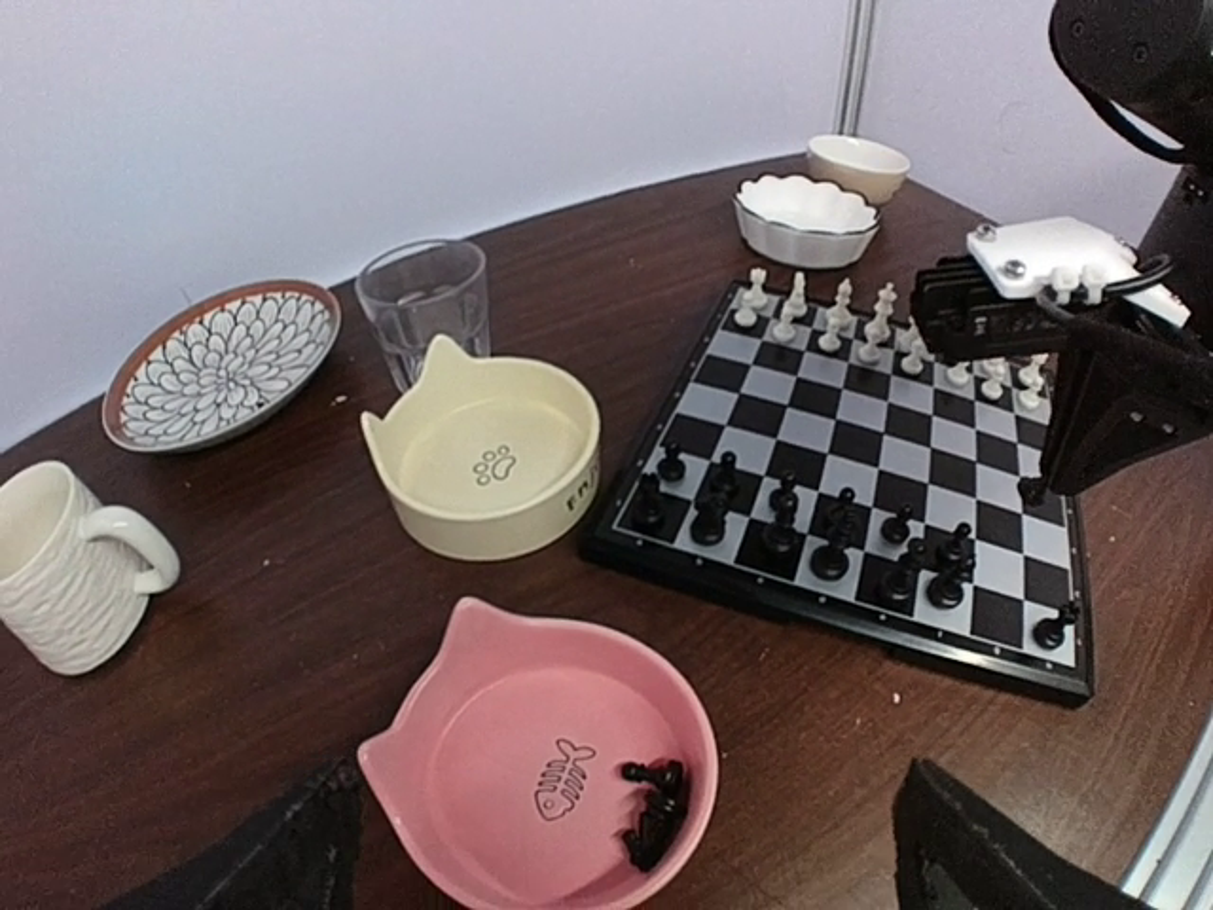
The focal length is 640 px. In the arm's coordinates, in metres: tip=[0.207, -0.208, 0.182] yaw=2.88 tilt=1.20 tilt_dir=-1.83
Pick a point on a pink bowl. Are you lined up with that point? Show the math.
Pink bowl: pixel (524, 702)
Going straight down, the gripper lands at: (627, 897)
Gap right in the picture ≈ -0.046 m
Gap up in the picture ≈ 0.088 m
Picture right, in the arm's axes = (cos(yaw), sin(yaw)) = (cos(2.88), sin(2.88)) = (-0.966, 0.259)
Picture up, in the arm's axes = (-sin(yaw), cos(yaw)) = (-0.259, -0.966)
Move = gap right × picture right + gap up × picture up = -0.046 × (-0.966, 0.259) + 0.088 × (-0.259, -0.966) = (0.022, -0.097) m
Target = tip + move = (0.207, -0.208) + (0.022, -0.097) = (0.229, -0.305) m
Distance to move = √(0.022² + (-0.097)²) = 0.099 m
Lined up (within 0.02 m)? 0.099 ≥ 0.02, so no
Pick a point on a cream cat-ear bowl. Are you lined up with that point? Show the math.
Cream cat-ear bowl: pixel (486, 450)
Going straight down, the gripper lands at: (627, 897)
Gap right in the picture ≈ -0.086 m
Gap up in the picture ≈ 0.243 m
Picture right, in the arm's axes = (cos(yaw), sin(yaw)) = (cos(2.88), sin(2.88)) = (-0.966, 0.259)
Picture up, in the arm's axes = (-sin(yaw), cos(yaw)) = (-0.259, -0.966)
Move = gap right × picture right + gap up × picture up = -0.086 × (-0.966, 0.259) + 0.243 × (-0.259, -0.966) = (0.020, -0.257) m
Target = tip + move = (0.207, -0.208) + (0.020, -0.257) = (0.227, -0.465) m
Distance to move = √(0.020² + (-0.257)²) = 0.258 m
Lined up (within 0.02 m)? 0.258 ≥ 0.02, so no
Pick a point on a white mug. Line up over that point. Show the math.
White mug: pixel (82, 560)
Going straight down, the gripper lands at: (627, 897)
Gap right in the picture ≈ -0.288 m
Gap up in the picture ≈ 0.112 m
Picture right, in the arm's axes = (cos(yaw), sin(yaw)) = (cos(2.88), sin(2.88)) = (-0.966, 0.259)
Picture up, in the arm's axes = (-sin(yaw), cos(yaw)) = (-0.259, -0.966)
Move = gap right × picture right + gap up × picture up = -0.288 × (-0.966, 0.259) + 0.112 × (-0.259, -0.966) = (0.249, -0.183) m
Target = tip + move = (0.207, -0.208) + (0.249, -0.183) = (0.456, -0.391) m
Distance to move = √(0.249² + (-0.183)²) = 0.309 m
Already lined up (within 0.02 m)? 0.309 ≥ 0.02, so no
